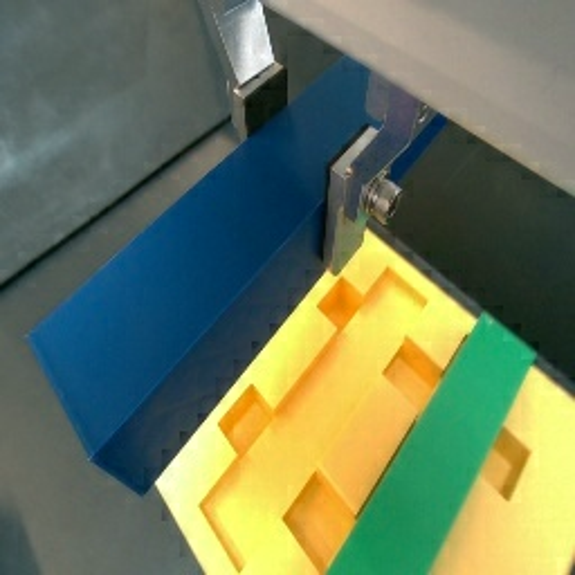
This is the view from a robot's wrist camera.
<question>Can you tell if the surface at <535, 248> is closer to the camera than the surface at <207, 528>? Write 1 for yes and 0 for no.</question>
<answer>0</answer>
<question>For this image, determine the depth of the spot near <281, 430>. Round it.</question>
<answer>10 in</answer>
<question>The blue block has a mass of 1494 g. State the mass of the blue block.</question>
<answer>The blue block has a mass of 1494 g.</answer>
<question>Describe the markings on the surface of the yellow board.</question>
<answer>The yellow board has several angular, straight-edged recesses cut into its surface.</answer>
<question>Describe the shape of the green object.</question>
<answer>The green object is a long, straight, rectangular strip.</answer>
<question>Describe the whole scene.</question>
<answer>A long blue block sits between two metal gripper fingers above a dark grey surface. Beside it is a yellow board with recesses cut into it, and a green strip lies across the board.</answer>
